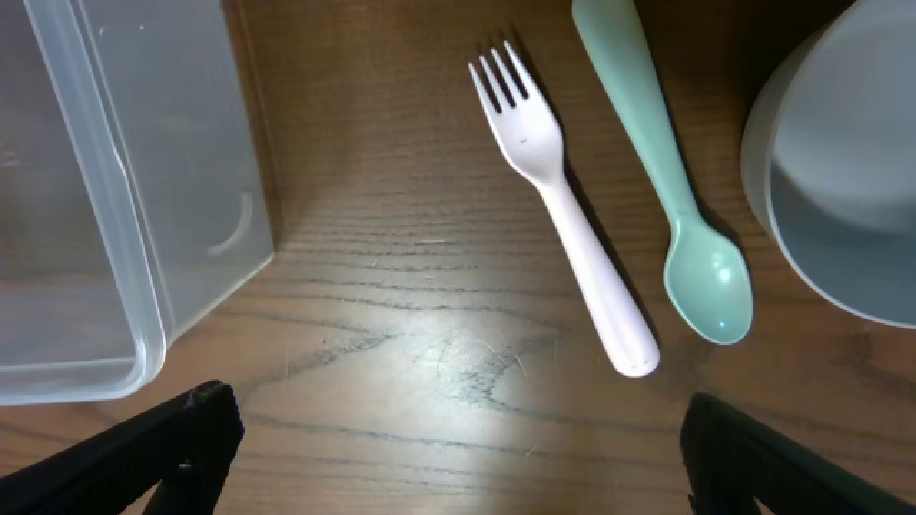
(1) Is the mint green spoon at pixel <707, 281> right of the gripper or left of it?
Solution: right
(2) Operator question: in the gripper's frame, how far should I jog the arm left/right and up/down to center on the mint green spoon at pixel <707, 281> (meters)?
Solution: 0.108 to the right and 0.021 down
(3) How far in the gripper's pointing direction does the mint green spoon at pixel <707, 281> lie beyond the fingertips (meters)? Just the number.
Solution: 0.105
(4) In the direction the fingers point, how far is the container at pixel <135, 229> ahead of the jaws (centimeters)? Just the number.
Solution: 5.0
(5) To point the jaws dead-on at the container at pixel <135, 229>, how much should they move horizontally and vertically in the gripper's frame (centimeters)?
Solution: 9.1 to the left and 2.3 up
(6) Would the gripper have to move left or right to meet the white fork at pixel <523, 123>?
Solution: right
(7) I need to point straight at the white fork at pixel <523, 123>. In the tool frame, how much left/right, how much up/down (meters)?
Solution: 0.028 to the right and 0.041 up
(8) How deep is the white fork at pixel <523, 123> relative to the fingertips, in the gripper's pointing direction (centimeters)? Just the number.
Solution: 12.6
